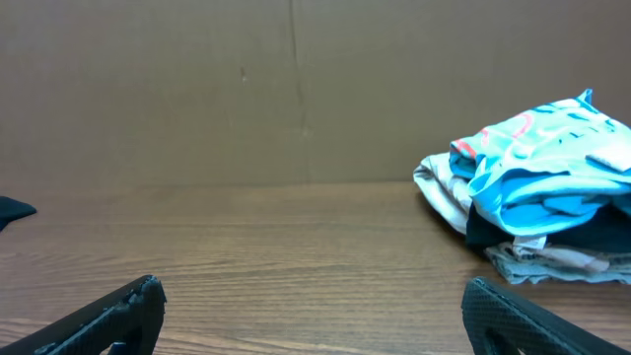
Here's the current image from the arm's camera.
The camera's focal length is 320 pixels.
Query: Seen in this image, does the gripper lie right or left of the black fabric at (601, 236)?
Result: Left
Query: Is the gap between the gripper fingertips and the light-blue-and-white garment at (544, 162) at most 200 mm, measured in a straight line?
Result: No
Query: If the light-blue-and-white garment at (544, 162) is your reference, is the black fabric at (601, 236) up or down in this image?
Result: Down
